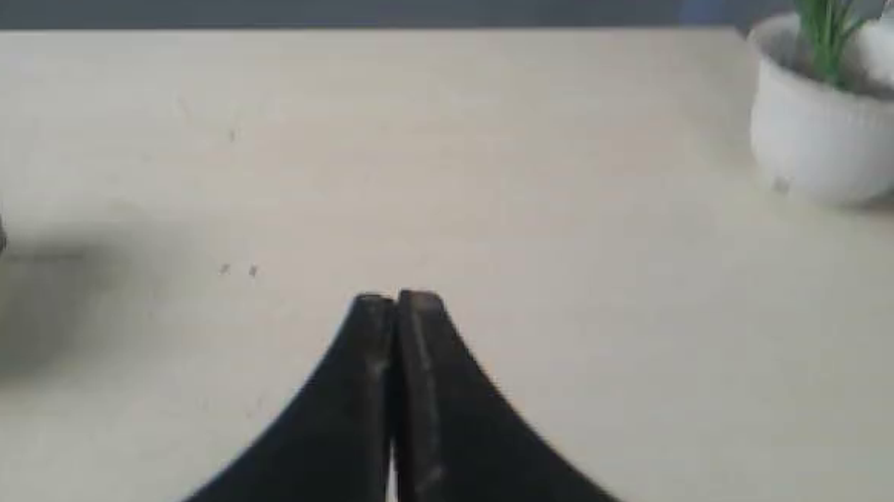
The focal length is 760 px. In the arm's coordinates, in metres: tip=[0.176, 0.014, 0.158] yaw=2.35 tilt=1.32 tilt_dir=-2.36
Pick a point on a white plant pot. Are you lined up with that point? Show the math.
White plant pot: pixel (817, 123)
Going straight down, the gripper lands: below the picture
Error right in the picture: about 0.255 m
Error up in the picture: about 0.302 m
Picture right, in the arm's axes = (cos(yaw), sin(yaw)) = (cos(2.35), sin(2.35)) = (-0.703, 0.711)
Picture up, in the arm's axes = (-sin(yaw), cos(yaw)) = (-0.711, -0.703)
Move = error right * picture right + error up * picture up = 0.255 * (-0.703, 0.711) + 0.302 * (-0.711, -0.703) = (-0.394, -0.031) m
New position = tip + move = (0.176, 0.014) + (-0.394, -0.031) = (-0.218, -0.017) m
Length of the move = sqrt((-0.394)^2 + (-0.031)^2) = 0.395 m
Lined up (within 0.02 m)? 0.395 >= 0.02, so no
